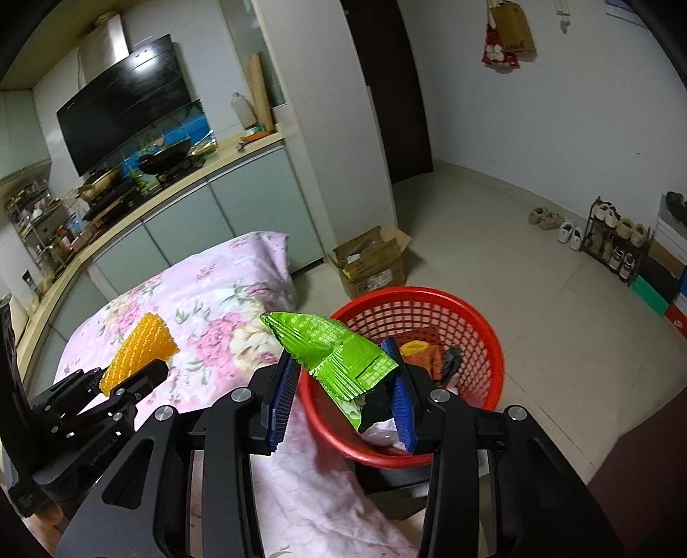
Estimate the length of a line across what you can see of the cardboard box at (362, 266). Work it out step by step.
True span ≈ 30.8 cm
Edges: (340, 277), (405, 248)
Span in the image = √((405 − 340)² + (277 − 248)²) = 71 px
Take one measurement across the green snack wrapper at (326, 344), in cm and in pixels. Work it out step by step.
True span ≈ 2.3 cm
Edges: (303, 366), (345, 327)
Span in the image = √((345 − 303)² + (366 − 327)²) = 57 px
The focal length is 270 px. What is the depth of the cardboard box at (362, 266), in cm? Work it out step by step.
Distance = focal length × true span / span in the image = 270 × 30.8 / 71 = 117.1 cm
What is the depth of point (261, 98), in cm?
90.5
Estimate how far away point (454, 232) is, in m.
1.43
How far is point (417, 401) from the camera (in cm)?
7.4
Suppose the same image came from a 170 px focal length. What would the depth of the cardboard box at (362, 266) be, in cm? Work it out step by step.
Distance = focal length × true span / span in the image = 170 × 30.8 / 71 = 73.7 cm
